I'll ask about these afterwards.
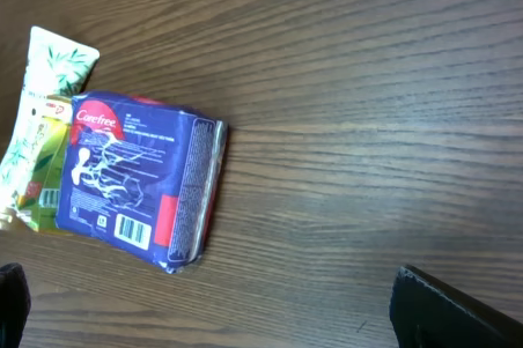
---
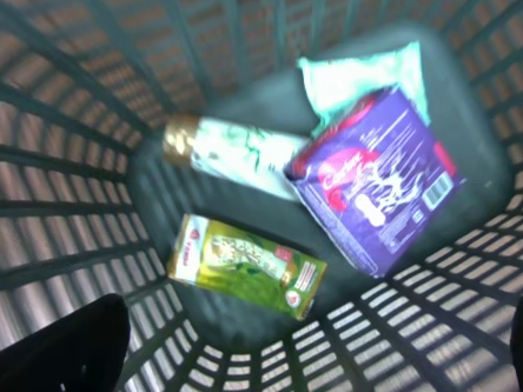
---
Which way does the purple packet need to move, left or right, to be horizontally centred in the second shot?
left
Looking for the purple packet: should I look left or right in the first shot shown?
left
